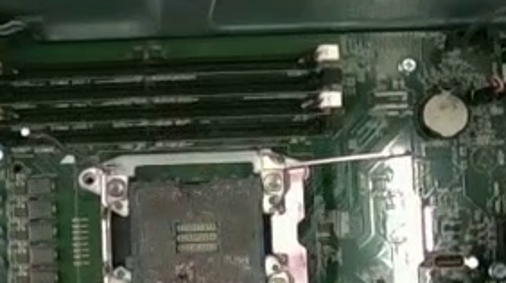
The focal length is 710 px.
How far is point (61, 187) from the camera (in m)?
0.322
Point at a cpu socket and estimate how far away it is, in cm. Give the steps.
Position in the image: (203, 248)
Edge pixels: (102, 241), (298, 234)
Apparent size = sqrt((298 - 102)**2 + (241 - 234)**2) = 196 px
Physical size ~ 8.6 cm
Distance from the camera = focal length * physical size / apparent size = 710 * 8.6 / 196 = 31.2 cm
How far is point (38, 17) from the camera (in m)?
0.296
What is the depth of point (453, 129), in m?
0.317
